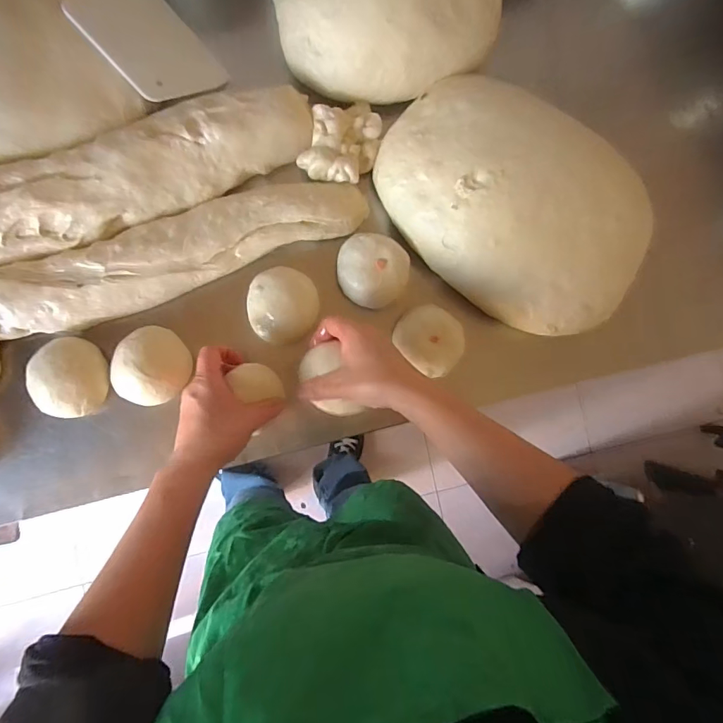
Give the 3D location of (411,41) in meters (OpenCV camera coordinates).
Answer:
(0.053, -0.340, 0.470)

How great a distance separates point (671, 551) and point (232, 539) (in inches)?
19.46

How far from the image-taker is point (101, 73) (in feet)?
1.469

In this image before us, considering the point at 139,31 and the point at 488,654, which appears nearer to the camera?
the point at 488,654

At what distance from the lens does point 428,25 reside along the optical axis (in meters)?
0.468

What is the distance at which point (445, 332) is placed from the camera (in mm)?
509

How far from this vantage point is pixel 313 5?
1.480 ft

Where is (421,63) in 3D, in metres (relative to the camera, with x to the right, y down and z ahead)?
(0.065, -0.328, 0.488)

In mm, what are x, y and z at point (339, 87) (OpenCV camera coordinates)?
(-25, -308, 496)

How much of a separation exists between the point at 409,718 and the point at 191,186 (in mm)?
483

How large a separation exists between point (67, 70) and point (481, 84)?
0.441 m

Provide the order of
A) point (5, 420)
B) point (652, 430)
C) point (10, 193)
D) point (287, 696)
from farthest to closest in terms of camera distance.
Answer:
1. point (652, 430)
2. point (5, 420)
3. point (10, 193)
4. point (287, 696)

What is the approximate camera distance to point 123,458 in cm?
50.4

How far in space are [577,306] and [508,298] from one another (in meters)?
0.075

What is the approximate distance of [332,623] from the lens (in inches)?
10.58

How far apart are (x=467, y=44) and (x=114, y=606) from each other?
63.8cm

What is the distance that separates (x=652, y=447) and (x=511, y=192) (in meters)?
1.395

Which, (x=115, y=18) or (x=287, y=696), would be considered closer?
(x=287, y=696)

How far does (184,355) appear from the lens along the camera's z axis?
476 mm

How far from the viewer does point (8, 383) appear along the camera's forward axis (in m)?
0.471

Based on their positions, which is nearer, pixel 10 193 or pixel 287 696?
pixel 287 696

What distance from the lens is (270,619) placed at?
0.280 metres

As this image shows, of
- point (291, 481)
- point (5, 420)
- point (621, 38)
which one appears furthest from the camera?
point (291, 481)
